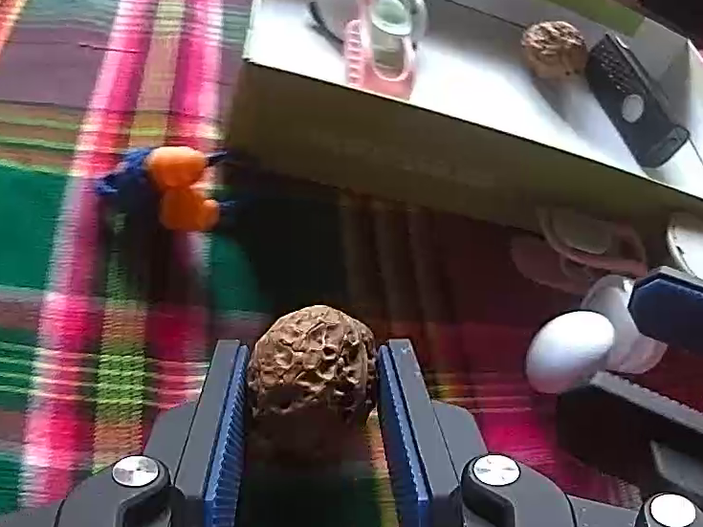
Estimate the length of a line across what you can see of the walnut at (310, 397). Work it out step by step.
Actual size ≈ 3.1 cm
Edge pixels: (308, 307), (312, 461)
Apparent size = √((312 - 308)² + (461 - 307)²) = 154 px
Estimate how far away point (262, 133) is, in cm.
15.5
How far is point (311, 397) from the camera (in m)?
0.104
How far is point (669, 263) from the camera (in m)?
0.159
